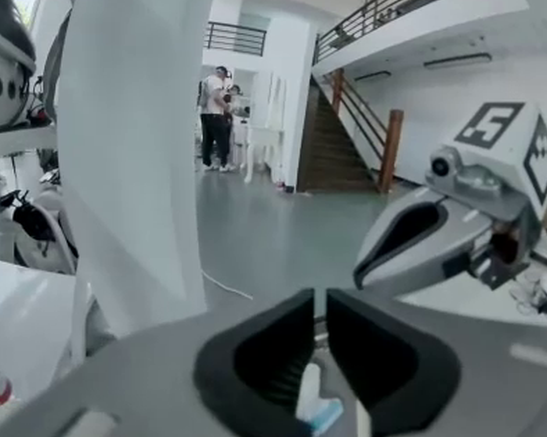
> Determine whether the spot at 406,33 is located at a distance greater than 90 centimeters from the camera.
Yes.
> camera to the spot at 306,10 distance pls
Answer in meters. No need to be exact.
4.33 meters.
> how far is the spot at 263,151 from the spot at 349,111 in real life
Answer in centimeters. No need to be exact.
190 centimeters.
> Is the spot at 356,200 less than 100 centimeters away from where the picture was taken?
No.
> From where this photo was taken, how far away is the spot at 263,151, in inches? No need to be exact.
141 inches.
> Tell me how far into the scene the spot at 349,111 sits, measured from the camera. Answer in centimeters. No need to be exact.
357 centimeters.
